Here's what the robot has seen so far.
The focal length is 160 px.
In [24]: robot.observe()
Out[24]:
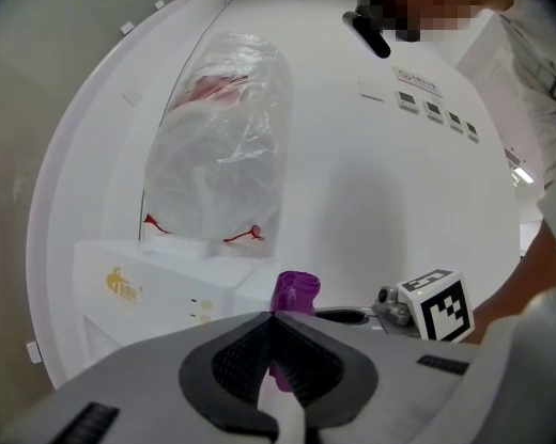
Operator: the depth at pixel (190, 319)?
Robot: 10.7 cm
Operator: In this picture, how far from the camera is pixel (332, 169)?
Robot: 43.2 cm
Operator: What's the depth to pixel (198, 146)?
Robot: 15.7 cm
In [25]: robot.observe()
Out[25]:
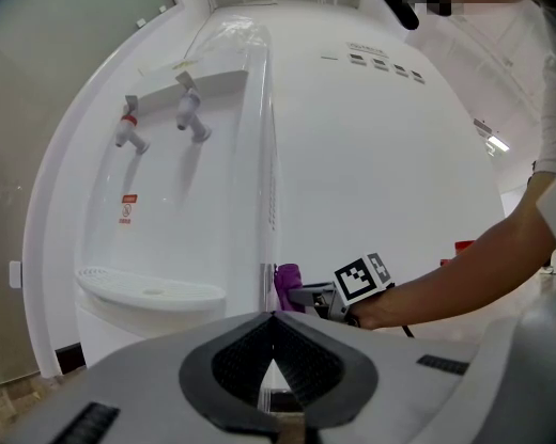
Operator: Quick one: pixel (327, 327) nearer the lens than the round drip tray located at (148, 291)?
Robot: yes
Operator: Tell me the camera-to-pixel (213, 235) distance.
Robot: 16.9 cm
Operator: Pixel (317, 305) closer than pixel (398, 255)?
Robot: yes
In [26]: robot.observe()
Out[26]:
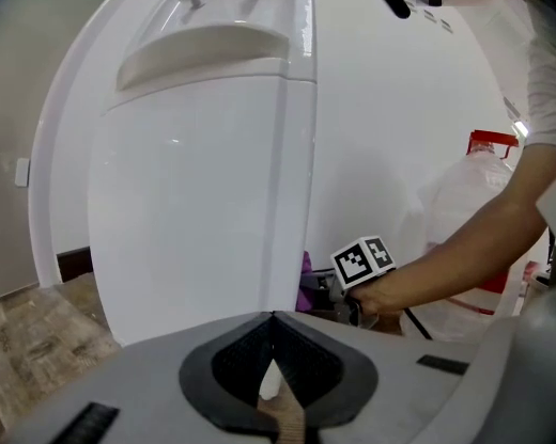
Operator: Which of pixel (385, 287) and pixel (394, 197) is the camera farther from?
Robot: pixel (394, 197)
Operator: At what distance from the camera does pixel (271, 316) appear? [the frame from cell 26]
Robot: 9.6 cm
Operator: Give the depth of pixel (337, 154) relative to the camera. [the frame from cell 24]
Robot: 43.8 cm
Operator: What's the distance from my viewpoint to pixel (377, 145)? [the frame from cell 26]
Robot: 39.4 cm
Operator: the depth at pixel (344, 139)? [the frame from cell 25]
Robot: 49.7 cm
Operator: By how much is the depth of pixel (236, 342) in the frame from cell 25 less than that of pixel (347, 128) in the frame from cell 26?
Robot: 33.5 cm
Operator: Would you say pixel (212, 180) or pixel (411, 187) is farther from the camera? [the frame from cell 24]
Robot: pixel (411, 187)
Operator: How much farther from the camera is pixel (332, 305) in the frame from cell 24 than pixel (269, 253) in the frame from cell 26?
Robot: 22.7 cm
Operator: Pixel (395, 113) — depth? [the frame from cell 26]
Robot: 38.1 cm
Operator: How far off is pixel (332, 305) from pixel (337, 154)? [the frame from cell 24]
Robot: 42.0 cm
